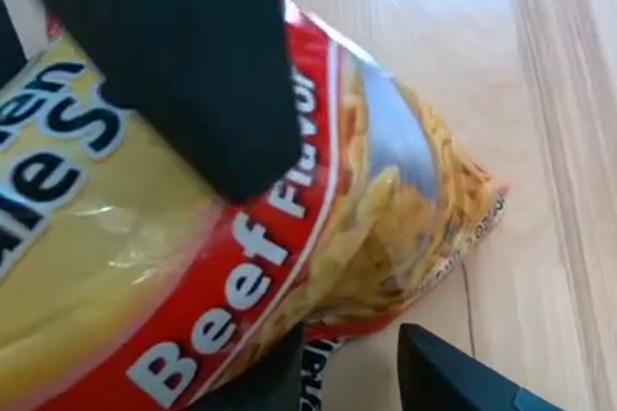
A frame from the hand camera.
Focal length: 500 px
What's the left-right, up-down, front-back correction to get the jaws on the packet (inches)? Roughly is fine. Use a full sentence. The end effector reaches the packet with its fingertips after moving 2 inches to the left, 1 inch up and 2 inches back.
